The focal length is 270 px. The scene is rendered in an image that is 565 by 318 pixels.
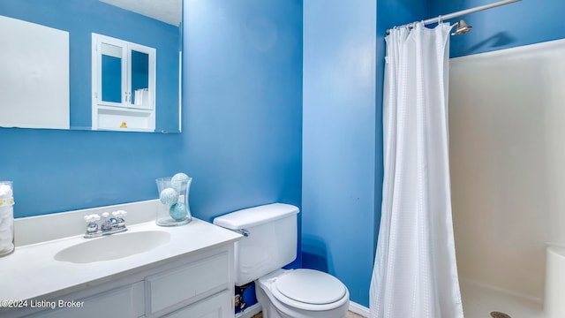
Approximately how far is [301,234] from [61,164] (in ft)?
5.28

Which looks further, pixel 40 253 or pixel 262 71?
pixel 262 71

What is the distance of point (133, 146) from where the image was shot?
1.28 meters

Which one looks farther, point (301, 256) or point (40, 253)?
point (301, 256)

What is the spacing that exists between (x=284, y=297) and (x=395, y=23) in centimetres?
187

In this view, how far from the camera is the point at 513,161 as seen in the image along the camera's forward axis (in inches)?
74.2

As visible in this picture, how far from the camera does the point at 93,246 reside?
109cm

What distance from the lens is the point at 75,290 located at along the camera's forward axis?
0.74 metres

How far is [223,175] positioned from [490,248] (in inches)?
78.0

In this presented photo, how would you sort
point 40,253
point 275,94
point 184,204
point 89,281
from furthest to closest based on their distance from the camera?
point 275,94 → point 184,204 → point 40,253 → point 89,281

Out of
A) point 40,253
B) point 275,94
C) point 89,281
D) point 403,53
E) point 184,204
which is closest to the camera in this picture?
point 89,281

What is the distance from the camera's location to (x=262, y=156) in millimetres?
1856

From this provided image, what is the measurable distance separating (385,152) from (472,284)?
1.27m

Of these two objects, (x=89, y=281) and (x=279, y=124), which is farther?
(x=279, y=124)

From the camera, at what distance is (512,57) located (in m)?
1.85

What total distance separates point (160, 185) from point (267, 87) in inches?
37.9

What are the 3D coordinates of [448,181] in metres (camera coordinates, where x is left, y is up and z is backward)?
(-0.96, -0.13, -1.58)

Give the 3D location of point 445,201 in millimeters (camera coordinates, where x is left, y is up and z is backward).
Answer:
(-951, -250, -1591)

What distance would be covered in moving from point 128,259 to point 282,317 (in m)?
0.87

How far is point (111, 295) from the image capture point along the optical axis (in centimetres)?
82

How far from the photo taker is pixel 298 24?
2.11 meters

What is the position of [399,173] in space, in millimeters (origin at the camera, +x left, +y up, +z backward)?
(-699, -87, -1629)

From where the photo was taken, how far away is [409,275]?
5.29 feet
